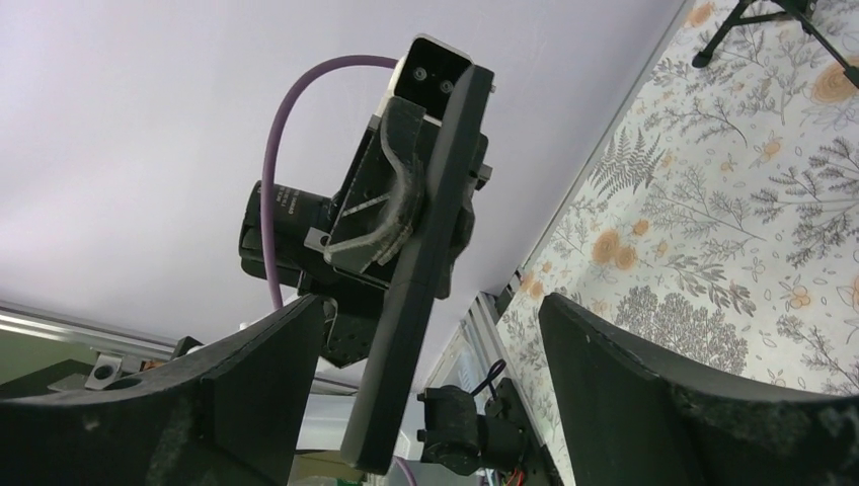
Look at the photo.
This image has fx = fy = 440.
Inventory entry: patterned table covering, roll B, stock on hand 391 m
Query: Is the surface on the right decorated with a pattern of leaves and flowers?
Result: Yes, leaves and flowers
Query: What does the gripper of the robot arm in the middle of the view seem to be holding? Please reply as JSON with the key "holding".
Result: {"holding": "long black bar-shaped object"}
Query: Could you tell me how far to the left or right the spot at (x=414, y=272) is from the fingers?
Result: 0.2 in left.
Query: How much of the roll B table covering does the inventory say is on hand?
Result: 391 m
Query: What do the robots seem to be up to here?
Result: Apparently passing an object between two arms
